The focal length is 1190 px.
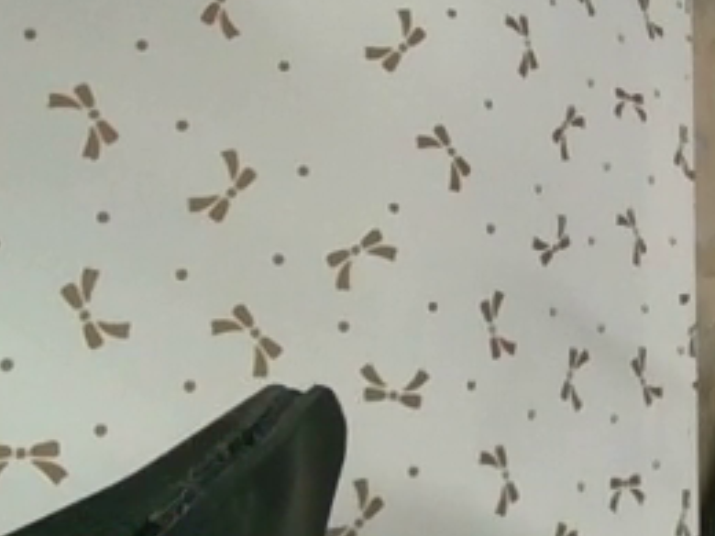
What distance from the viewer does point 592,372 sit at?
33.8 centimetres

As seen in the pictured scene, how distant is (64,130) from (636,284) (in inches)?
6.70

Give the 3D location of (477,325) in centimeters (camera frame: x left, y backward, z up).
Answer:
(-3.2, -31.3, -1.5)

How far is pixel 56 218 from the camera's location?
27.4 centimetres

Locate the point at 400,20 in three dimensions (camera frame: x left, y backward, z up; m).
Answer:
(-0.012, -0.312, 0.065)

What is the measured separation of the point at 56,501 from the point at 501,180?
136 millimetres

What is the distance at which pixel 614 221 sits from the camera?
35.1 cm

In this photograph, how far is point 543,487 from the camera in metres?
0.318

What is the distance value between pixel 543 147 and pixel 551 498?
0.321 ft

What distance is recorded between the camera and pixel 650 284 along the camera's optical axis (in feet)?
1.179

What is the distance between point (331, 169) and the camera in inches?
11.81

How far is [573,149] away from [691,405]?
0.306 feet

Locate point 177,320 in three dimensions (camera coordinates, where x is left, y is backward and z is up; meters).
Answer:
(0.039, -0.279, -0.011)

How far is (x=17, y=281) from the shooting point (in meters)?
0.267

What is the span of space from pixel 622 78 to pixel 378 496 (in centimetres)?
15.1

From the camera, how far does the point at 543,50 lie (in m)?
0.337

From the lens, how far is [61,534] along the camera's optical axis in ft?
0.332
